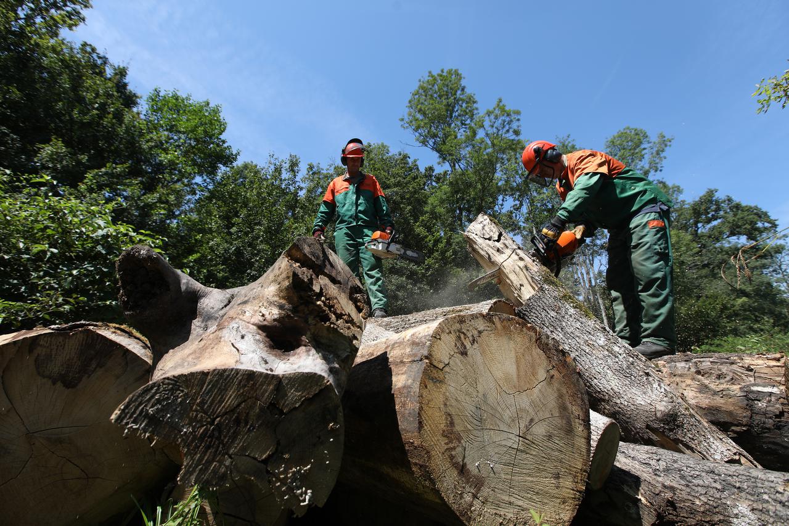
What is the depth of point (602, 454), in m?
1.767
